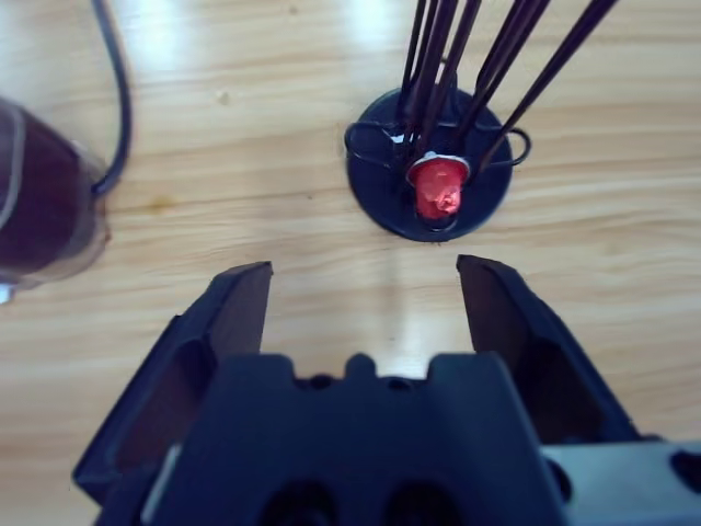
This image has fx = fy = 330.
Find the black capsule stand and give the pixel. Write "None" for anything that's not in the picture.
(378, 209)
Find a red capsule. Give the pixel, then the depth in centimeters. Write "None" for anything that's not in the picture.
(438, 190), 18.1 centimetres
